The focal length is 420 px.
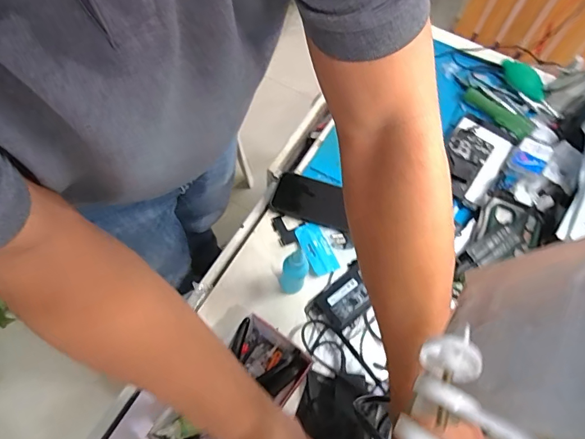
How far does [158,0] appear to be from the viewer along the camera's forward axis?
0.240m

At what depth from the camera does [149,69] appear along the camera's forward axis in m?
0.280

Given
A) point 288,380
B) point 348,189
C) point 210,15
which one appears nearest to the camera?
point 210,15

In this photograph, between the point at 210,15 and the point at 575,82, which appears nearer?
the point at 210,15

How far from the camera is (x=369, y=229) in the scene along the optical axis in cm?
36.7

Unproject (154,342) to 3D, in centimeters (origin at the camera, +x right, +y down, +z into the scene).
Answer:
(-11.2, 9.9, 33.9)

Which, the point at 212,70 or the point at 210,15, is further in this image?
the point at 212,70

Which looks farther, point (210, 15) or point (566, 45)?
point (566, 45)

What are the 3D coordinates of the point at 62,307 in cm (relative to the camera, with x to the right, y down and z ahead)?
(-17.7, 6.7, 32.0)

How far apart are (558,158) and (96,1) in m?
0.795

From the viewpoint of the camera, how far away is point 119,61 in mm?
262

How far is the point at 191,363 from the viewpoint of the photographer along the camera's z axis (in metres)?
0.340

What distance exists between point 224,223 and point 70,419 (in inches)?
30.69

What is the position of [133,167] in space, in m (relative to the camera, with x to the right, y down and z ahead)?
(-0.130, -0.042, 0.339)

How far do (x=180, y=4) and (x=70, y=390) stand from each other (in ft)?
4.787

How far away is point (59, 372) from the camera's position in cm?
136.3

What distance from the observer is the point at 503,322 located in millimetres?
230

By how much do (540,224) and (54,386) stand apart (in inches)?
55.93

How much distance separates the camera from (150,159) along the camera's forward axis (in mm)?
351

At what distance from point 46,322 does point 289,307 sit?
1.157 feet

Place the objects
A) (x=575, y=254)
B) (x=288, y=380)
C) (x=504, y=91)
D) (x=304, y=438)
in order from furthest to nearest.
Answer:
1. (x=504, y=91)
2. (x=288, y=380)
3. (x=304, y=438)
4. (x=575, y=254)

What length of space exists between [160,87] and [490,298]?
260mm

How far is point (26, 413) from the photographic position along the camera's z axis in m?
1.209
